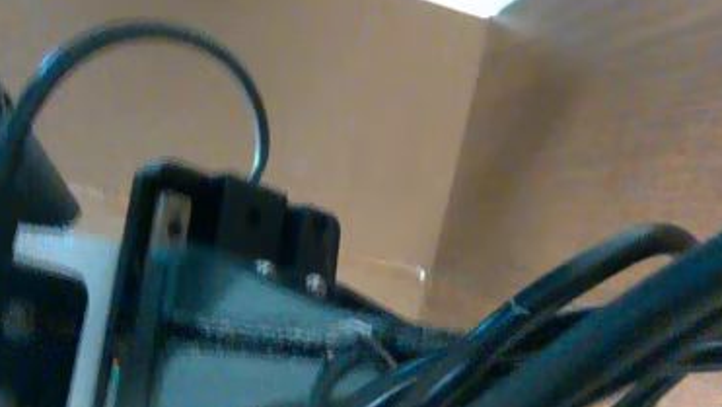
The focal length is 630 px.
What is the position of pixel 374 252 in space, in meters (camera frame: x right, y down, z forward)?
(0.020, 0.073, 0.948)

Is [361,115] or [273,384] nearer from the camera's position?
[273,384]

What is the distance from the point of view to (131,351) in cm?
16.6

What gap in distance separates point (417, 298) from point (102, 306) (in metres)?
0.816

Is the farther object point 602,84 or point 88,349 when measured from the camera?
point 602,84

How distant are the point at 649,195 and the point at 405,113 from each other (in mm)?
487

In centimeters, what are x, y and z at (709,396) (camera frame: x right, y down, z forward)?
(22.7, 12.6, 41.2)

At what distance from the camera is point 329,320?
15.0cm

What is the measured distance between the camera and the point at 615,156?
0.583m

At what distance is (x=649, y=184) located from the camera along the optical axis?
52.7 cm

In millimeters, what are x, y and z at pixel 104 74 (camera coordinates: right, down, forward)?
(-355, -177, 866)

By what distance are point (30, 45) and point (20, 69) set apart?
35mm

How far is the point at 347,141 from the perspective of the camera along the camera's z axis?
3.087 ft

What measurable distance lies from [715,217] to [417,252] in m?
0.544

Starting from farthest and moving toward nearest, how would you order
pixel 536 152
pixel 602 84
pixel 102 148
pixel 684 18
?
1. pixel 102 148
2. pixel 536 152
3. pixel 602 84
4. pixel 684 18

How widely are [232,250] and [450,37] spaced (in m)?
0.846

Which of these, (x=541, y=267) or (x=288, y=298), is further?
(x=541, y=267)

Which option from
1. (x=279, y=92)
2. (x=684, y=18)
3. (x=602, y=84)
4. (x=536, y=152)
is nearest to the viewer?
(x=684, y=18)

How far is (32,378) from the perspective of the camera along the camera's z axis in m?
0.136

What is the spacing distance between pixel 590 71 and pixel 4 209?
63.4cm

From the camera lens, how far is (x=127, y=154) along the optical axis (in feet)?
2.852

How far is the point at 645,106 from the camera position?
0.561 metres

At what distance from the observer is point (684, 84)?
51.8cm
